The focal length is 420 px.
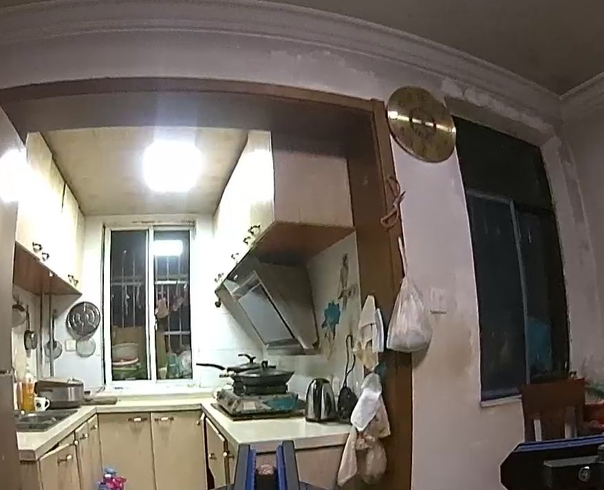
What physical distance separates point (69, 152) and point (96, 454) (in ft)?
6.318

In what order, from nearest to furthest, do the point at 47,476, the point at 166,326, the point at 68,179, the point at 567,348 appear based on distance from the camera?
1. the point at 47,476
2. the point at 567,348
3. the point at 68,179
4. the point at 166,326

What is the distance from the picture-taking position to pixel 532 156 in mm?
2201

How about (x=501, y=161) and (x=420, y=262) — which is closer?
(x=420, y=262)

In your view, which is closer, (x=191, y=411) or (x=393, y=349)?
(x=393, y=349)

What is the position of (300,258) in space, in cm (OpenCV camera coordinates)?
(-0.6, 7.3, 238.7)

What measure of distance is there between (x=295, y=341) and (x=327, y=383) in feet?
1.490

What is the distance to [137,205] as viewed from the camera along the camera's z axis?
3217mm

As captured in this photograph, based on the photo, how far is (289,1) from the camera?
1599 mm

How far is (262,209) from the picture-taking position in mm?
1915

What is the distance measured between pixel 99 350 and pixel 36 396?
30.97 inches

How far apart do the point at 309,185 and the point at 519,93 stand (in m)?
1.361

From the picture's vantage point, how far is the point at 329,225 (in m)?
1.816

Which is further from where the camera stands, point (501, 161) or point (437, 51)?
point (501, 161)

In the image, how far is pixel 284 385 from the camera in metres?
2.174

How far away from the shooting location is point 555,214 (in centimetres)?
214.2

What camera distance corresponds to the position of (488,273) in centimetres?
179.0

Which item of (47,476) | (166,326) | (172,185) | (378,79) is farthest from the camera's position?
(166,326)

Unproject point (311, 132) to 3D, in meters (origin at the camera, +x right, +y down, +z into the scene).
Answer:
(0.050, -0.501, 1.842)

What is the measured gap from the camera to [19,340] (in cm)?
238.4

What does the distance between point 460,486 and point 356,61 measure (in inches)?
71.86

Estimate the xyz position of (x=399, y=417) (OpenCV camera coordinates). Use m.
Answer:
(0.364, 0.608, 1.418)

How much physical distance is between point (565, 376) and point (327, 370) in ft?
4.437
